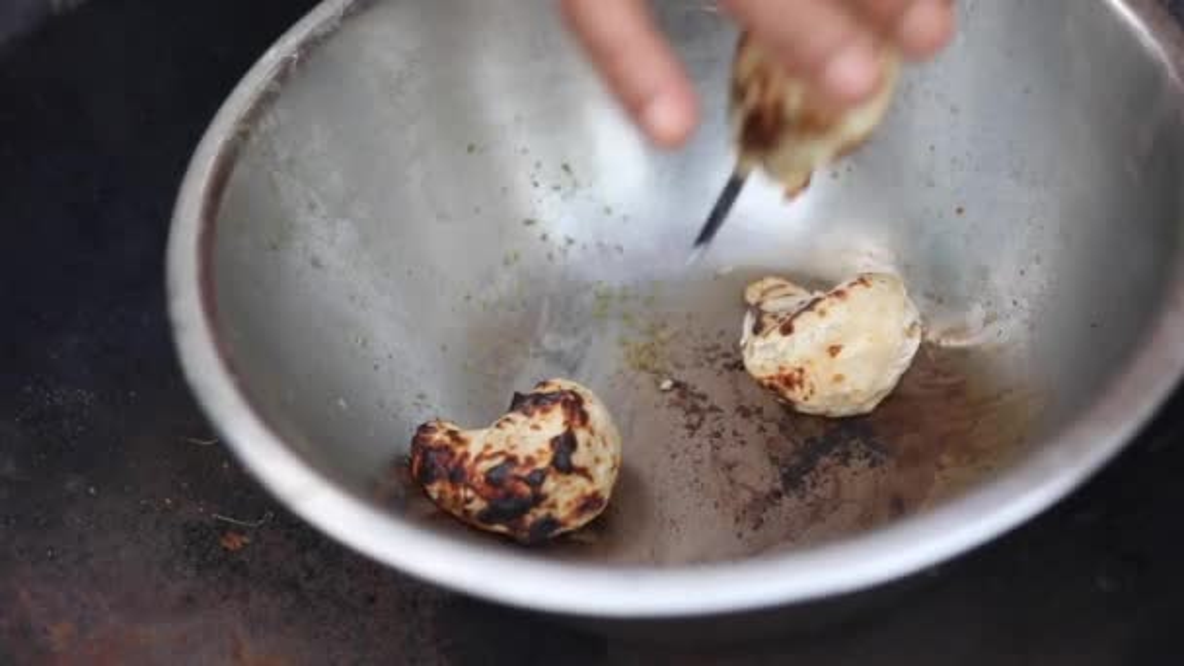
Pixel <279, 145> — depth? No need to be exact. Reply in plain English. -> Roughly 45 cm.
Given 30 cm, is the metal knife blade at <719, 213> nearer the camera than that? Answer yes or no. -> no
is pixel <966, 279> further away than 33 cm from cam
Answer yes or no. -> yes
So how far away from us is pixel <655, 433> in this picture? No need to be exact. Reply in plain English. -> 48 cm.
Give me the range from the camera to pixel <692, 433>. No need to be exact. Reply in plain English. -> It's roughly 48 cm from the lens.
Any idea how far the metal knife blade at <719, 213> is from pixel <692, 433>? No need to be exact. Reply in plain English. -> Somewhere around 8 cm.
